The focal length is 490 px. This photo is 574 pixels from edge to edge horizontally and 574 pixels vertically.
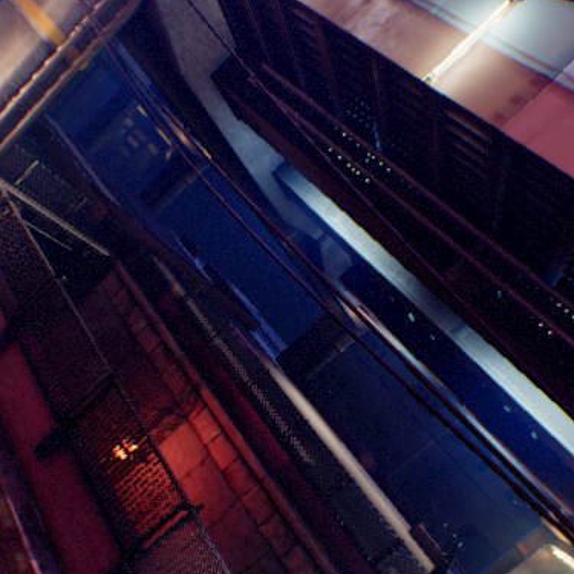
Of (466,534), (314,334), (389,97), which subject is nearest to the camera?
(389,97)

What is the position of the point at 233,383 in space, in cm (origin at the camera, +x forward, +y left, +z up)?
(1838, 209, -378)

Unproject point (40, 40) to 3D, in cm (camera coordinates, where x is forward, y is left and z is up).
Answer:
(1422, 679, 658)

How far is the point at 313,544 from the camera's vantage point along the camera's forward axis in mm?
14751

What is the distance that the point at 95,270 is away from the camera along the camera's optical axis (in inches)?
902

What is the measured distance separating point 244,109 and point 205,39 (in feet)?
7.40

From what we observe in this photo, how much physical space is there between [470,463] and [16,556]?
4646 cm

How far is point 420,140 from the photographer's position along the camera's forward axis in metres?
12.3

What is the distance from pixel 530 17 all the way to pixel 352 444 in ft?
106

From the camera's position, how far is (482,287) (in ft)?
37.7

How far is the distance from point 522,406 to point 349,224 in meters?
8.98

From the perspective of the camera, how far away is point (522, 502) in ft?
136

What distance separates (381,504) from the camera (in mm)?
30497

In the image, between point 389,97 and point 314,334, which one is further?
point 314,334

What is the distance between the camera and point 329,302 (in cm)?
3634

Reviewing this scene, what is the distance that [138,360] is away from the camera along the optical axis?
2011 centimetres

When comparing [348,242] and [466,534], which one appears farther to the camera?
[466,534]

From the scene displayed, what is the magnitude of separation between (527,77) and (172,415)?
1424 cm

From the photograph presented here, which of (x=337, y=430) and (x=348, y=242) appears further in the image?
(x=337, y=430)

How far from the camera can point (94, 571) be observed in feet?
19.7

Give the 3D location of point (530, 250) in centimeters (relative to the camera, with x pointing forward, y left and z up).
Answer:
(1114, -519, 68)

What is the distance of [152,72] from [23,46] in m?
4.27

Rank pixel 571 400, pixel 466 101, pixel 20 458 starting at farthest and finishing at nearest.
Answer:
pixel 571 400
pixel 466 101
pixel 20 458
